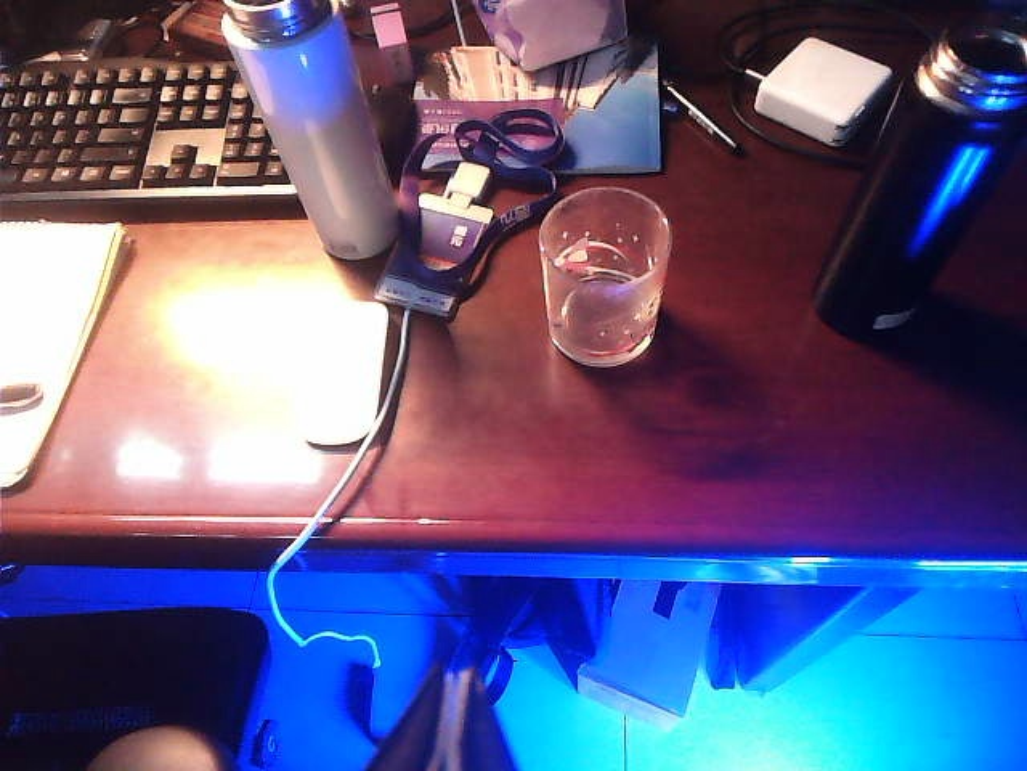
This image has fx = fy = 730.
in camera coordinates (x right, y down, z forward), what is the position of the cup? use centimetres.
(5.0, -9.5, 47.1)
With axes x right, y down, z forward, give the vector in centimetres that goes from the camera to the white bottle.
(-13.2, -19.2, 40.9)
